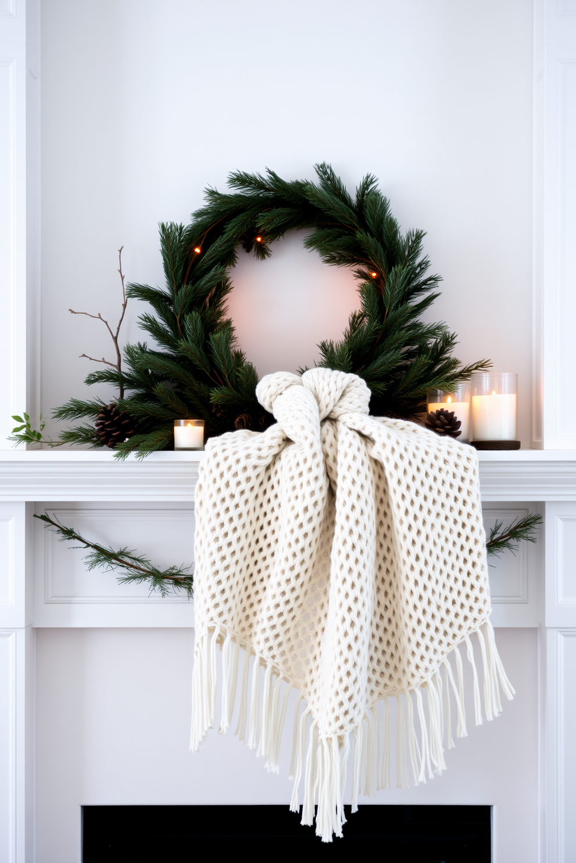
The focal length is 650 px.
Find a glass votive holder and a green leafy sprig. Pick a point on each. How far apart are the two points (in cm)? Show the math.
Glass votive holder: at (494, 410), depth: about 119.0 cm
Green leafy sprig: at (124, 562), depth: about 126.0 cm
Difference in the image plane: about 75.3 cm
Depth difference = 126.0 - 119.0 = 7.0 cm
Total distance = sqrt(difference in the image plane^2 + depth difference^2) = sqrt(75.3^2 + 7.0^2) = 75.6 cm
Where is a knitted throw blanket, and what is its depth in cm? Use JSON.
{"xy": [340, 590], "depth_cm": 99.2}
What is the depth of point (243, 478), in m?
1.04
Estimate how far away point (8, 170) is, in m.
1.24
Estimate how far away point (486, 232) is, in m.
1.32
